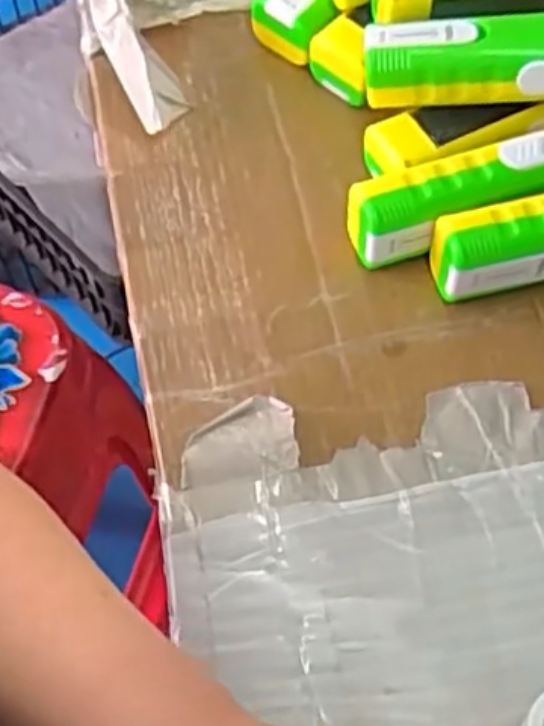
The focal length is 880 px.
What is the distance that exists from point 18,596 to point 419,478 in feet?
0.611

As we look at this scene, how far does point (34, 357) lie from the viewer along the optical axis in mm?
695

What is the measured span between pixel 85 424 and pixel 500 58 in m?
0.462

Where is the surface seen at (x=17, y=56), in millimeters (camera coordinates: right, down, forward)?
(-343, -415, 1318)

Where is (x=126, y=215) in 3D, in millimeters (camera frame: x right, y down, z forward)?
(-72, -73, 471)

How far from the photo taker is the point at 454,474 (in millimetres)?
392

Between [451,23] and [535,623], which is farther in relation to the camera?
[451,23]

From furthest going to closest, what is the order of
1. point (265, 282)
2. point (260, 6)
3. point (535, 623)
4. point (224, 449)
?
point (260, 6) → point (265, 282) → point (224, 449) → point (535, 623)

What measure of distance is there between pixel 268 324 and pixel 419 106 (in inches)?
5.31

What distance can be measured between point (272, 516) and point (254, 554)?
19mm

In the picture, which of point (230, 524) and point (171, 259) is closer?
point (230, 524)

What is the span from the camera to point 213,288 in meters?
0.446

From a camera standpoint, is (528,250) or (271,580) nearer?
(271,580)

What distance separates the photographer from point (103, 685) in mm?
246

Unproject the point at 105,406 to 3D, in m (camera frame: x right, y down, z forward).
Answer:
(-0.141, 0.039, 0.782)

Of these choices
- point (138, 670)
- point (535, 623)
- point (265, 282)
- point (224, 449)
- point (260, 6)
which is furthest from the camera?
point (260, 6)

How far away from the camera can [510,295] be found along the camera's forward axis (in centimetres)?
43.7

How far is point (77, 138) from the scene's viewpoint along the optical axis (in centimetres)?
121.7

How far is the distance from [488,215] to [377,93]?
0.287 ft

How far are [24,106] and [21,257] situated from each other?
0.752 feet

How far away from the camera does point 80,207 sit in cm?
114.9

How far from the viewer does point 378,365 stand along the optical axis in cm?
42.4

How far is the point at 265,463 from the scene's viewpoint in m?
0.393
